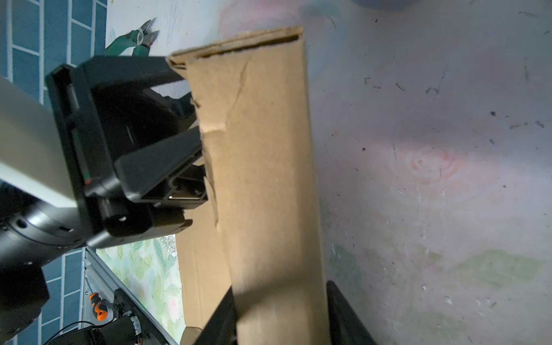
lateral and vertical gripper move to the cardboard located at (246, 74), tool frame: 0.5 in to the left; 3.5 in up.
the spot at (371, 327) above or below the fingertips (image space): Below.
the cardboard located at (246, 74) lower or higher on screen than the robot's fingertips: Higher.
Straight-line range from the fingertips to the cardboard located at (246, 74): 3.5 in.
